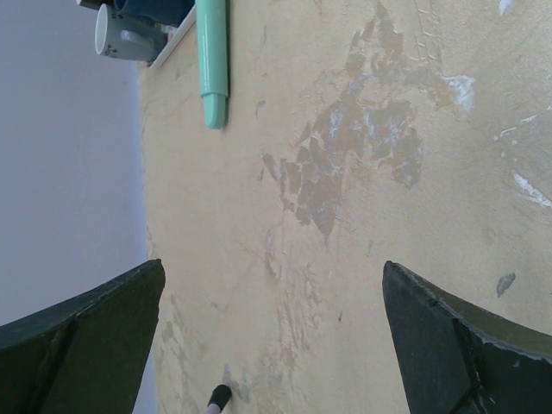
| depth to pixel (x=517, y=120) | 187 millimeters |
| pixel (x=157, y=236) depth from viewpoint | 598 millimeters |
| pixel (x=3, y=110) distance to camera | 594 millimeters |
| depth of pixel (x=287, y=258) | 334 millimeters |
